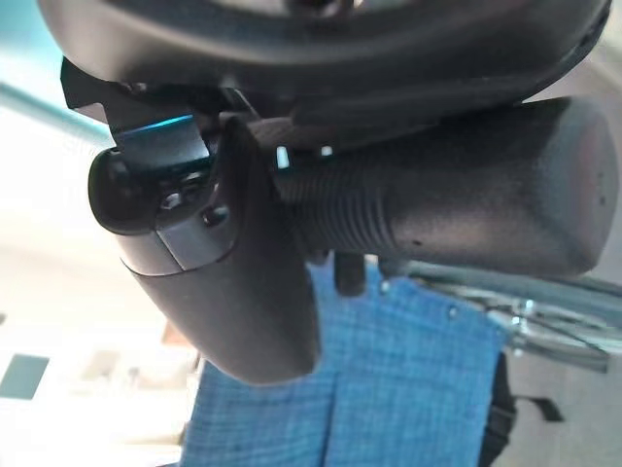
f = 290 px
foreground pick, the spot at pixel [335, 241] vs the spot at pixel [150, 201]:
the spot at pixel [150, 201]
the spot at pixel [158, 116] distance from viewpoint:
5.2 centimetres
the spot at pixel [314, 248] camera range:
8.1 centimetres
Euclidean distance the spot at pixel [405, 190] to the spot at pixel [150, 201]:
5.1 centimetres
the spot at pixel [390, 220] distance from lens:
6.4 centimetres
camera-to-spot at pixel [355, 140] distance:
7.0 centimetres
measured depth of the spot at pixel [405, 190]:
6.1 centimetres
